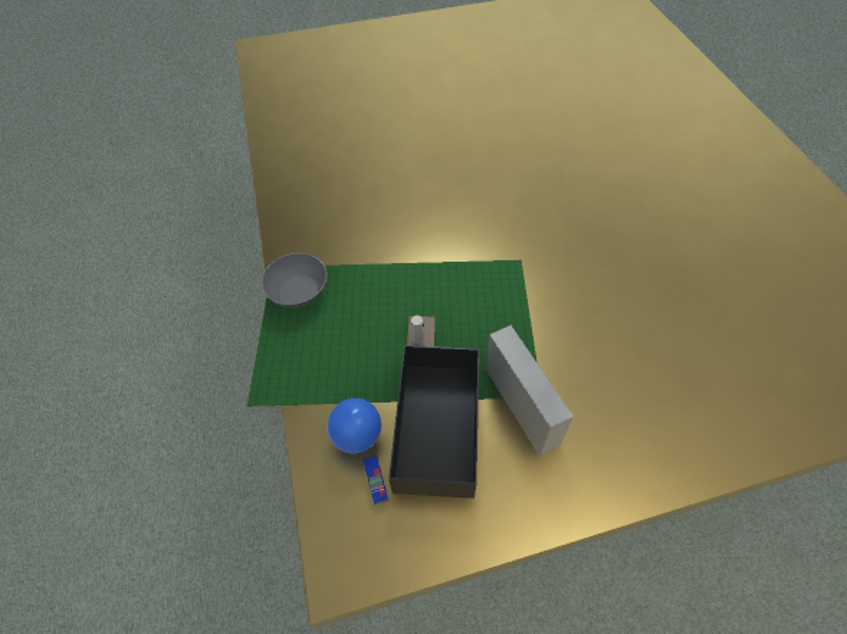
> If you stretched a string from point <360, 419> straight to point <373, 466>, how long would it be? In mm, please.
64
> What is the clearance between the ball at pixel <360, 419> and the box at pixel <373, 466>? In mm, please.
9
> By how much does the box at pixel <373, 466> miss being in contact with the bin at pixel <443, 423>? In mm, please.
6
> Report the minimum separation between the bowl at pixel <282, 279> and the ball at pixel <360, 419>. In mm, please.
167
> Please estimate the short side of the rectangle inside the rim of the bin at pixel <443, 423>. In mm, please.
94
